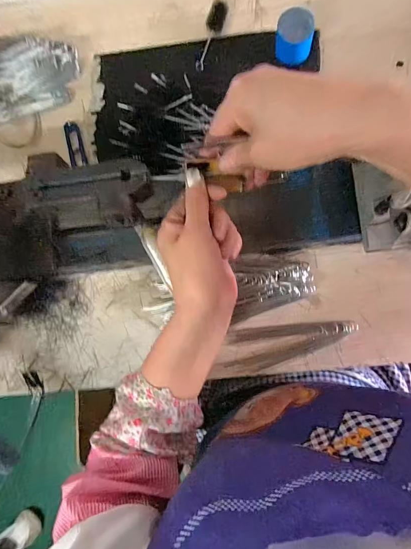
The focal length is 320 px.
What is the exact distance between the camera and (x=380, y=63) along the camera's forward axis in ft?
1.492

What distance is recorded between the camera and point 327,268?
415 millimetres

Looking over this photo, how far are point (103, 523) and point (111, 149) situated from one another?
0.434 m

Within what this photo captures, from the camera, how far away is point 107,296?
0.447 m

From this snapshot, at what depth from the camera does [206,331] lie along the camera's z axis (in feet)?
0.919

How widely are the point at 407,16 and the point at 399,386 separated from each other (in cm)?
51.2

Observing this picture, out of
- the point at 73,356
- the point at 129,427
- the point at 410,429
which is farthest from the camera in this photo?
the point at 73,356

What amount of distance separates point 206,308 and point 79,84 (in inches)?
16.64

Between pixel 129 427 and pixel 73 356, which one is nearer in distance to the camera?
pixel 129 427

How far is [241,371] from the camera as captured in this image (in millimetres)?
410

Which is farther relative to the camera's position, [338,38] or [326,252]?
[338,38]

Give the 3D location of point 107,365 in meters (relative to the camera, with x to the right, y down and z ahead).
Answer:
(-0.135, 0.127, 0.434)

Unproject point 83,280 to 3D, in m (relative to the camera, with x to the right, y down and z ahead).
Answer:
(-0.171, 0.010, 0.455)

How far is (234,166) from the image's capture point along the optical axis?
282mm

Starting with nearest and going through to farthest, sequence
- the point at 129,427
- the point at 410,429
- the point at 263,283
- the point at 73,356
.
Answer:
the point at 410,429 < the point at 129,427 < the point at 263,283 < the point at 73,356

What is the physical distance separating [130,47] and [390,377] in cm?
60.2

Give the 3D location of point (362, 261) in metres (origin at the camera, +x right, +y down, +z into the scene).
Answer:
(0.206, -0.016, 0.410)

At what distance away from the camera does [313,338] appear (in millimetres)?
404

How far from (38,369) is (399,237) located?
0.481 m

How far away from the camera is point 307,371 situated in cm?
40.8

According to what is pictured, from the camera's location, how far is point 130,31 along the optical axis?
505 mm

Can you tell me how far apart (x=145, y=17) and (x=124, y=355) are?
0.504 m

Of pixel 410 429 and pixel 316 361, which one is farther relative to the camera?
pixel 316 361
